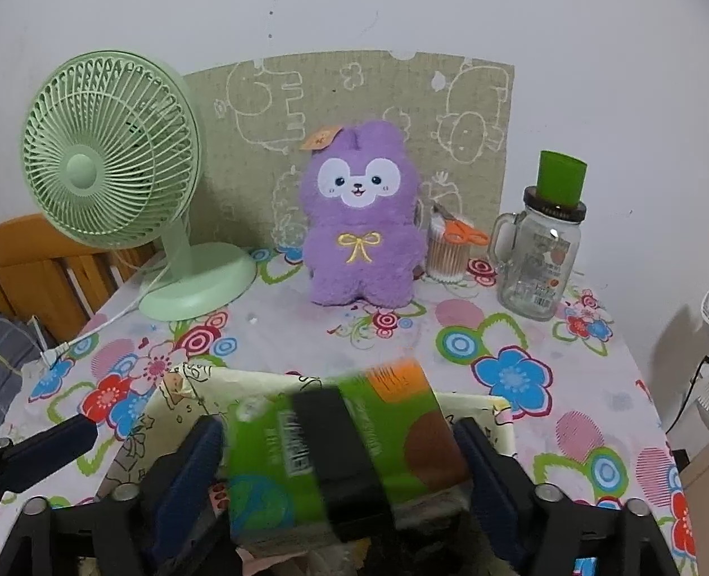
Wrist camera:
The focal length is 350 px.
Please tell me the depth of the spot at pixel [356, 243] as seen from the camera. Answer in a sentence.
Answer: The photo places the spot at pixel [356, 243] at a depth of 36.3 cm.
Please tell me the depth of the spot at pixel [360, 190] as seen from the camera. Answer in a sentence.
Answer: The photo places the spot at pixel [360, 190] at a depth of 36.3 cm.
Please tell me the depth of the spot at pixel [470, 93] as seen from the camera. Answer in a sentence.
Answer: The photo places the spot at pixel [470, 93] at a depth of 37.1 cm.
